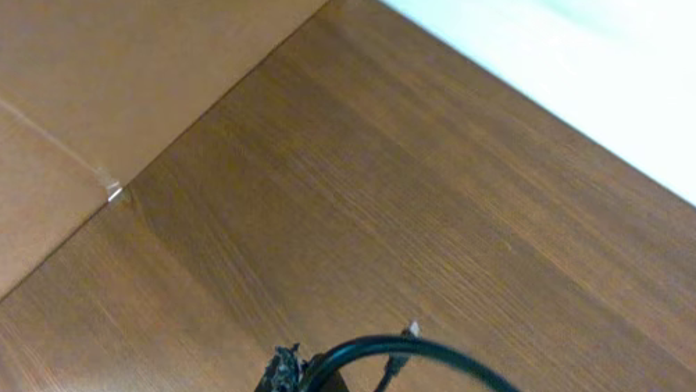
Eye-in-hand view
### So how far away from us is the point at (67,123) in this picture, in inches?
16.4in.

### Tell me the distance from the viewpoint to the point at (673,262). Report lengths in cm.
48.9cm.

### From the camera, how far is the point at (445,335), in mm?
466mm.

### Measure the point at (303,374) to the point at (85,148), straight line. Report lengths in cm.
46.7cm.

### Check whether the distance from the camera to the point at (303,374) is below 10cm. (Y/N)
Y.

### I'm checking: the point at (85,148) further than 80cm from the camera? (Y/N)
N.

